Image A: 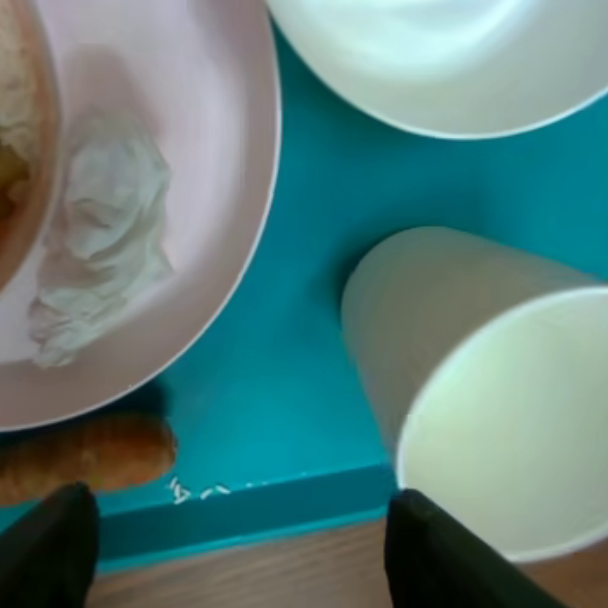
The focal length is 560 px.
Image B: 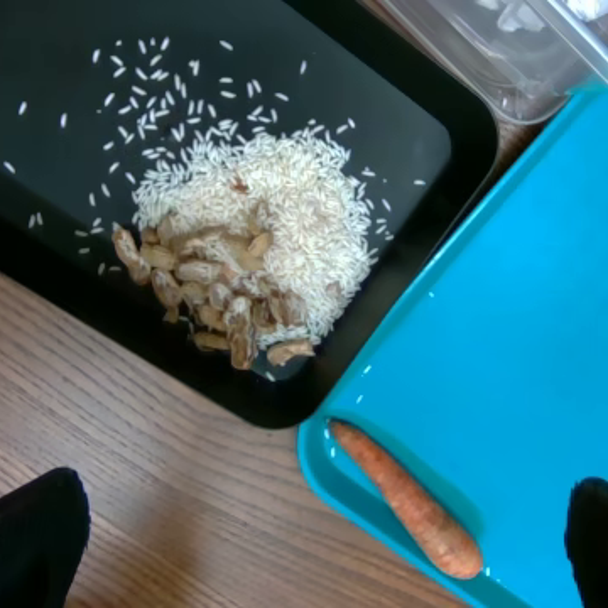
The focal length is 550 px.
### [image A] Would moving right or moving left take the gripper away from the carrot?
right

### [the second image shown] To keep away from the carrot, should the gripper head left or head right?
left

